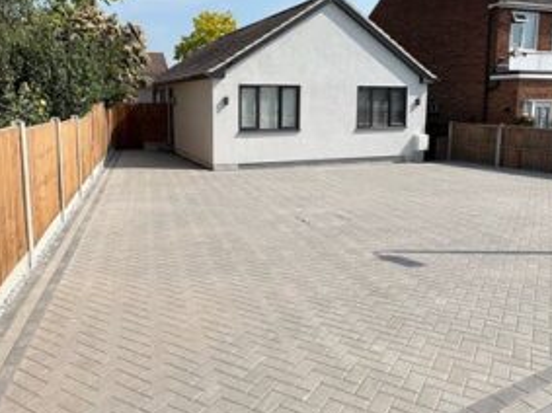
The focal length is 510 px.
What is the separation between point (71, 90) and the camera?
40.3ft

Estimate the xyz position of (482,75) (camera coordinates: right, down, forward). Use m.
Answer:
(8.13, -5.26, 20.16)

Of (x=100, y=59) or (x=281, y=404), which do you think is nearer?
(x=281, y=404)

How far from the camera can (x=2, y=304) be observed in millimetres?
5422

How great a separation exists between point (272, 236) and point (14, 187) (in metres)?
4.05

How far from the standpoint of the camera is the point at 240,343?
4808mm

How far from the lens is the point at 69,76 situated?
12217mm

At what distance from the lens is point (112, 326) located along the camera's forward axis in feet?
16.7

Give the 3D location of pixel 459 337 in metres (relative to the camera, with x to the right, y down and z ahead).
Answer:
(1.71, 1.22, 5.04)

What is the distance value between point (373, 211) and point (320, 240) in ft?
8.64

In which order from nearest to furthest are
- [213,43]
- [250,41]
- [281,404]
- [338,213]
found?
[281,404]
[338,213]
[250,41]
[213,43]

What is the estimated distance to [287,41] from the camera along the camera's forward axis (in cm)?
1661

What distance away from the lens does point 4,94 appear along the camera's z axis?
833cm

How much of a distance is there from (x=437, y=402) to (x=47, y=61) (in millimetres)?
11461

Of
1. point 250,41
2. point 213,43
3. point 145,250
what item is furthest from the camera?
point 213,43

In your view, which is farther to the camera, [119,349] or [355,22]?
[355,22]

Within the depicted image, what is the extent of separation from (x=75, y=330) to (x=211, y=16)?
4683cm

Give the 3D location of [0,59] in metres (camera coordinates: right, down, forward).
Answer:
(-5.03, -2.70, 8.92)

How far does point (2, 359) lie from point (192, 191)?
8444 millimetres

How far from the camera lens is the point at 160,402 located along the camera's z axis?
3879 millimetres

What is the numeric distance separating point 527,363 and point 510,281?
2153mm

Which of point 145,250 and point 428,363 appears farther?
point 145,250

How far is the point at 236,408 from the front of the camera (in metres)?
3.84
